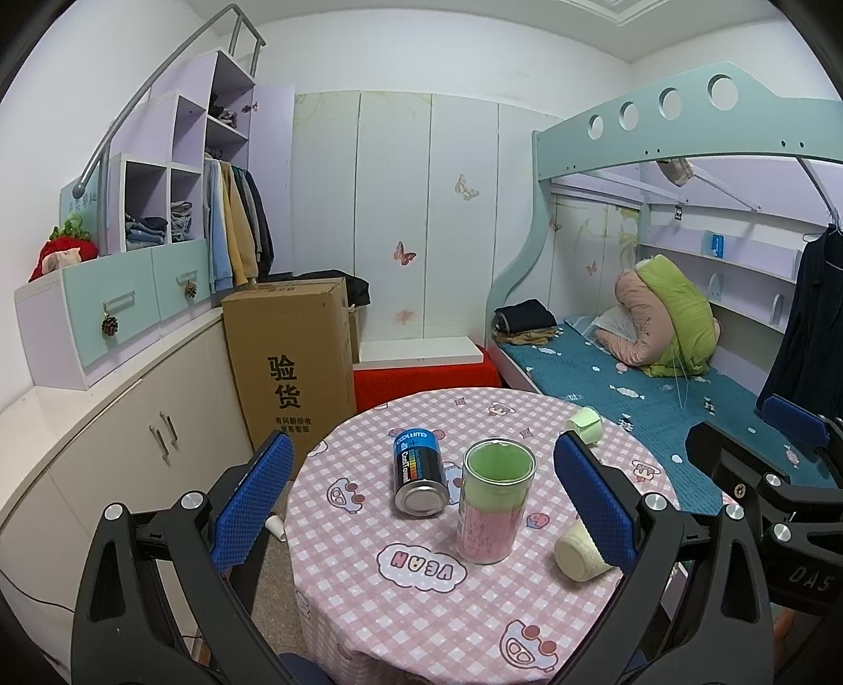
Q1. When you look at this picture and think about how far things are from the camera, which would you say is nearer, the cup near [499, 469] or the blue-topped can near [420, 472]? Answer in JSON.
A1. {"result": "cup"}

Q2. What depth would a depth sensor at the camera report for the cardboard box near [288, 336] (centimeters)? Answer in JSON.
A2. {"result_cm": 109.2}

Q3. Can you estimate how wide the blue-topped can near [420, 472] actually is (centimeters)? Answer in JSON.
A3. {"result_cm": 6.0}

